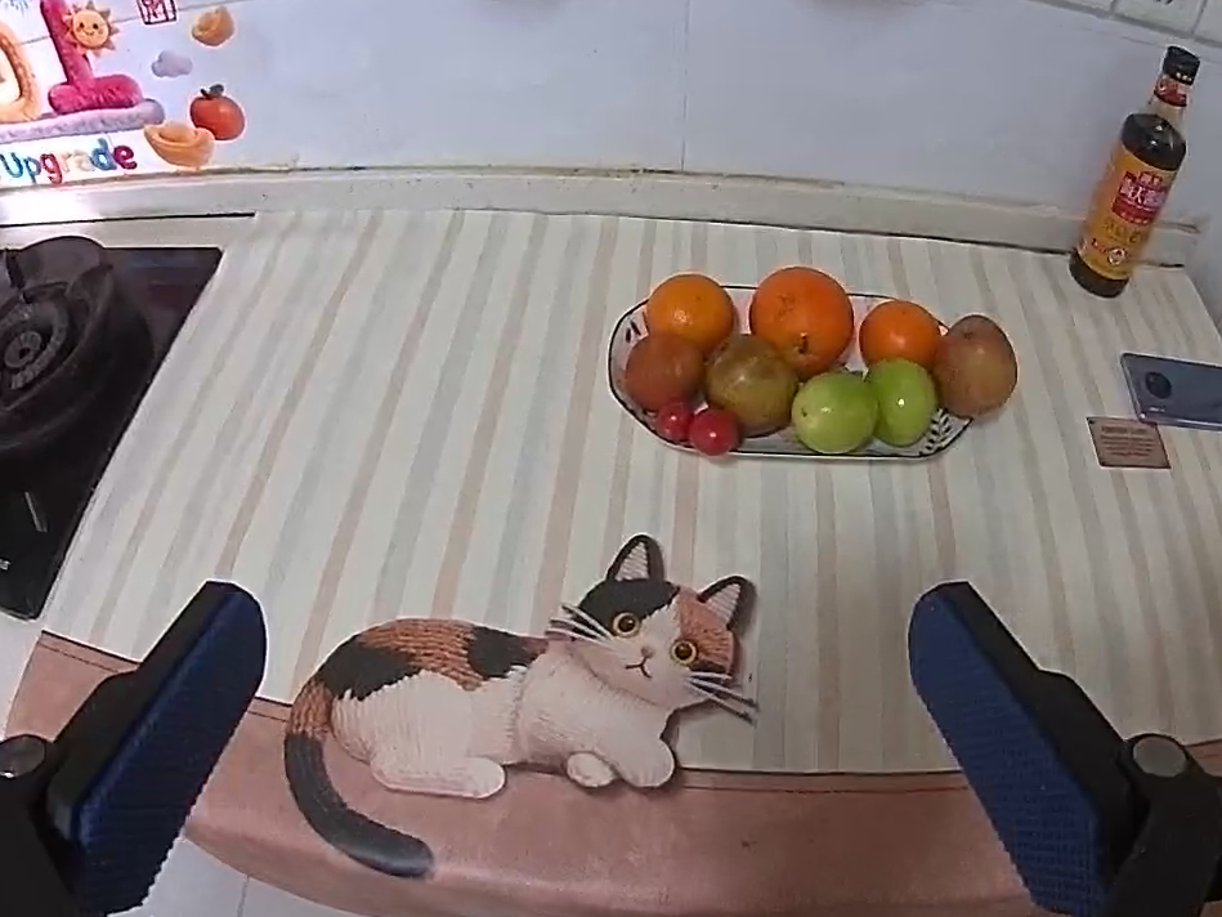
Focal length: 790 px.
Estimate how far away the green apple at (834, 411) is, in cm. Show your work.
Actual span ≈ 5.3 cm
Endpoints: (834, 371), (834, 453)
Apparent span = 453 - 371 = 82 px
Distance = focal length * actual span / apparent span = 790 * 5.3 / 82 = 51.1 cm
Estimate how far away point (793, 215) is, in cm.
69.1
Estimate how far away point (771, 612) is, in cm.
46.0
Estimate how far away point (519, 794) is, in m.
0.391
